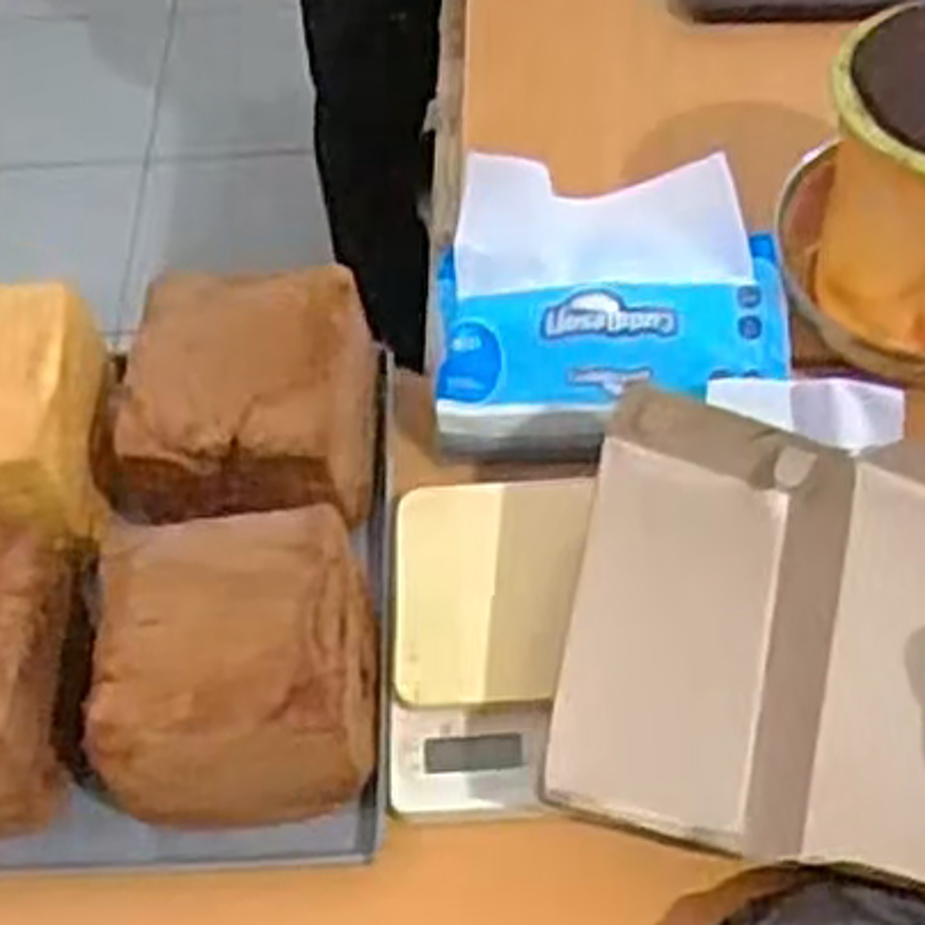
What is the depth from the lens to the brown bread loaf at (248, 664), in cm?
68.1
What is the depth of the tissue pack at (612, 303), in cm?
79.3
